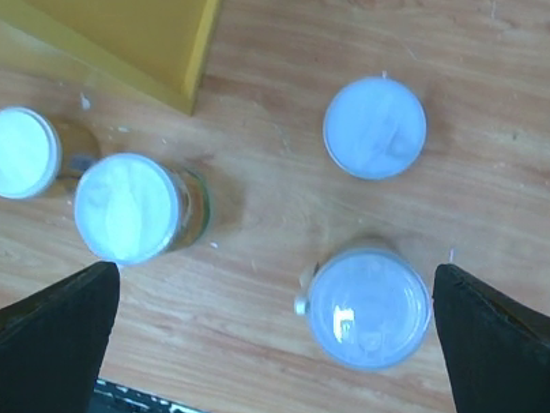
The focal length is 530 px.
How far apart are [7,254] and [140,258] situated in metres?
0.184

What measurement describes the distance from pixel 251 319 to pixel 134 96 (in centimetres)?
20.6

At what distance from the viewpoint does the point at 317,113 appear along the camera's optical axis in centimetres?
42.8

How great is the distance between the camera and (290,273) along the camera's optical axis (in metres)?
0.432

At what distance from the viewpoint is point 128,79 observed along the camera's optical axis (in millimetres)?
327

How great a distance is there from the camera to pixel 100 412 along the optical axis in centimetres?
45.9

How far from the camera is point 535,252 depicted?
0.400m

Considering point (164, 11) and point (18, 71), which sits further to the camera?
point (18, 71)

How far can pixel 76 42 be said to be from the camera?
0.874ft

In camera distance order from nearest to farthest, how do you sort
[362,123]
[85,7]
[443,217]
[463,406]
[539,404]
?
[539,404], [463,406], [85,7], [362,123], [443,217]

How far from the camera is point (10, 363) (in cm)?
10.0

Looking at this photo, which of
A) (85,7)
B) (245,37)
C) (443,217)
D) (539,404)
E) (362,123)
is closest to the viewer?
(539,404)

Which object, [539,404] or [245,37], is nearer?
[539,404]

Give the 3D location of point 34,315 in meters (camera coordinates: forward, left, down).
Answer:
(0.109, 0.049, 0.022)

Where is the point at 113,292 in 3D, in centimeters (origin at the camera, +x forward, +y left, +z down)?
(15.3, 4.6, 2.5)

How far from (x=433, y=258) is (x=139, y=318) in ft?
0.818

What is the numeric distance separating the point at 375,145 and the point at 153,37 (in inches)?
6.45

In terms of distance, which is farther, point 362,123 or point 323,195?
point 323,195

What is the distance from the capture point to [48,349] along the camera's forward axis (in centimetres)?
11.4

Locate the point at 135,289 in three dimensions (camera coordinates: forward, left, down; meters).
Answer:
(0.454, 0.118, 0.071)

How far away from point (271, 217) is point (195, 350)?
129mm

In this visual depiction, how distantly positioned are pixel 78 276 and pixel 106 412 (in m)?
0.372

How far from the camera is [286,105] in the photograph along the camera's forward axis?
43.3cm
